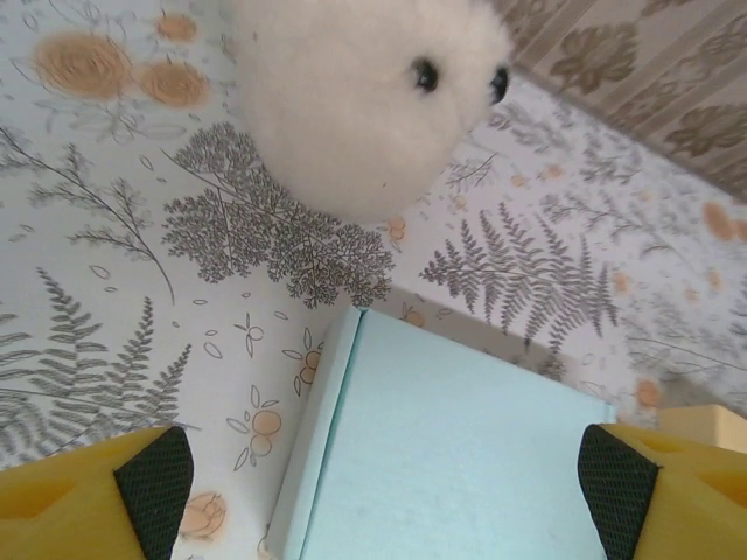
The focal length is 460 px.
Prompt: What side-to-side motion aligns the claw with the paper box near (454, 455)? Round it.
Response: 0.03 m right.

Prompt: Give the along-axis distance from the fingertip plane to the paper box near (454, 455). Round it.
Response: Approx. 0.07 m.

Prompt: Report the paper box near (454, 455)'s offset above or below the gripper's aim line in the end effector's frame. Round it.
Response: 0.08 m down.

